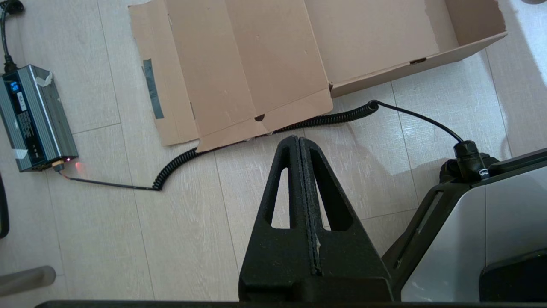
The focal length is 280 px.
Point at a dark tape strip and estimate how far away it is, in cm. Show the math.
Position in the image: (147, 63)
Endpoints: (146, 60), (159, 118)
Size in pixels = √((159 − 146)² + (118 − 60)²) = 59 px
Actual size ≈ 14.6 cm
Distance from the camera = focal length × actual size ÷ size in pixels = 280 × 14.6 ÷ 59 = 69.3 cm
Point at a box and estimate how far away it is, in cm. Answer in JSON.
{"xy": [236, 54], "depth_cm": 60.1}
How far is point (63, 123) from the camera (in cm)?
67.8
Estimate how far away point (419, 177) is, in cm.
60.7
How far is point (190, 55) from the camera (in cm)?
64.8
